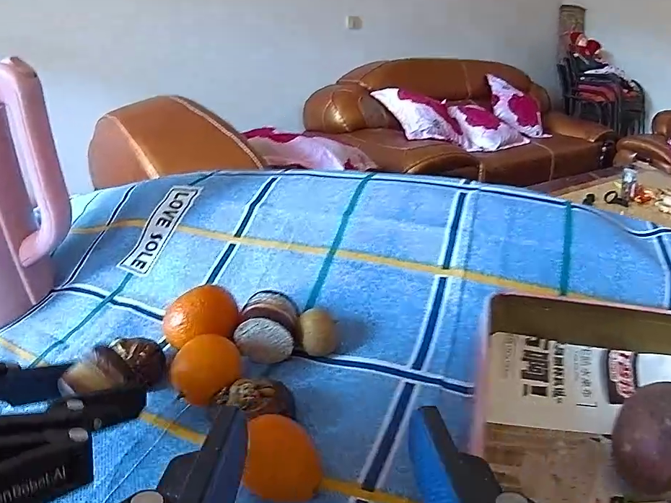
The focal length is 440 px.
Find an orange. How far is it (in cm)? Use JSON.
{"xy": [201, 311], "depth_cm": 24.2}
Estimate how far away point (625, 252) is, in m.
0.245
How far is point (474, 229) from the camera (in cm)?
28.6
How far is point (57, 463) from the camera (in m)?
0.113
